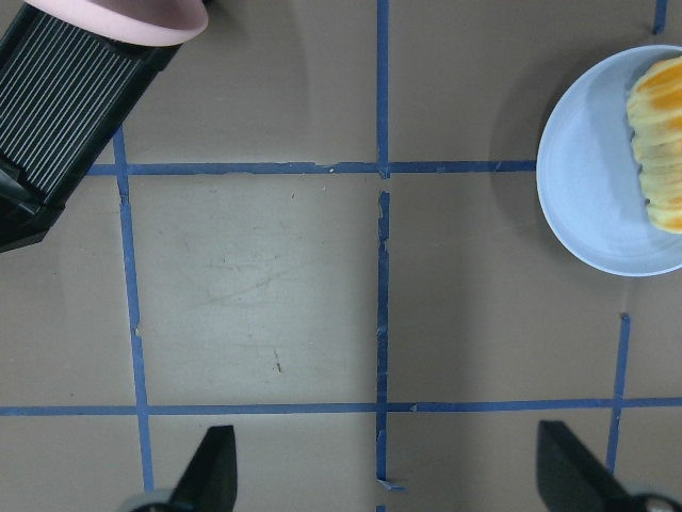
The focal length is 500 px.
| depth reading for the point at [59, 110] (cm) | 43.7 |
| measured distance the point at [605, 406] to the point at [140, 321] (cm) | 49.2 |
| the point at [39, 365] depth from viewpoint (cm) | 50.7 |
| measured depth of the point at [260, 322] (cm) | 50.1 |
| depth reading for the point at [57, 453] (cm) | 53.4 |
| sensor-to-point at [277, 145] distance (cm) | 46.1 |
